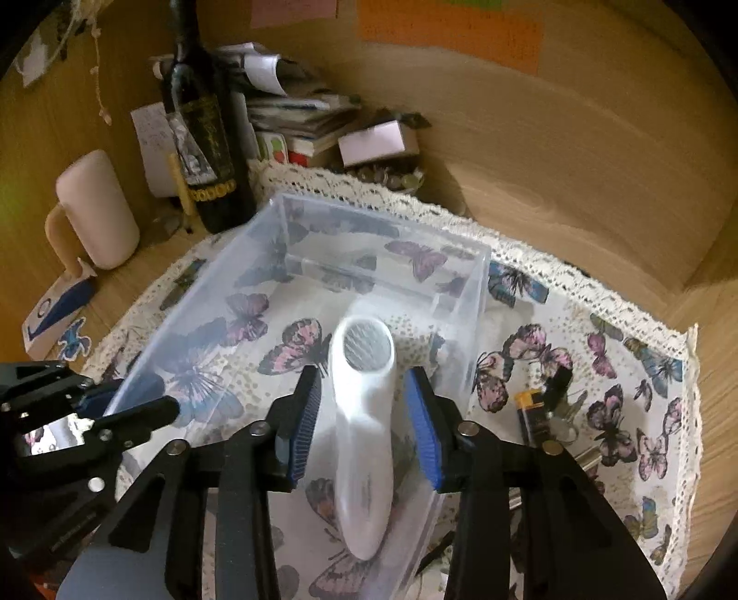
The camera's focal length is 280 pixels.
Question: camera to the lighter @ (531, 416) distance pls
A rough figure will do. Tell me briefly.
Answer: In this image, the depth of the lighter @ (531, 416) is roughly 17 cm.

Question: From the viewpoint of this shot, is point (175, 277) under 10 cm away?
Answer: no

Question: From the camera, how far is the white pet brush @ (365, 416)? A rough figure will do. Tell me briefly.
Answer: The camera is separated from the white pet brush @ (365, 416) by 15 cm.

